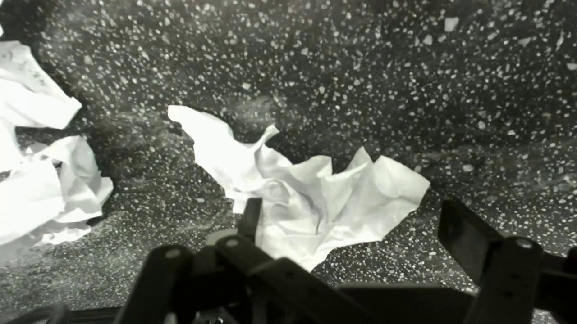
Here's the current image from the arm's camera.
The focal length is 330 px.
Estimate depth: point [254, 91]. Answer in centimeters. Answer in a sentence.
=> That's 16.5 centimetres.
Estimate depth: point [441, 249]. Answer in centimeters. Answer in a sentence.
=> That's 21.3 centimetres.
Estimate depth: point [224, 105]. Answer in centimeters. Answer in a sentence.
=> That's 17.4 centimetres.
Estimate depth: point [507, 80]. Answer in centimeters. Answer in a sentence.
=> That's 14.0 centimetres.
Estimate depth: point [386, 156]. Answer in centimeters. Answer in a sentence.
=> That's 17.5 centimetres.
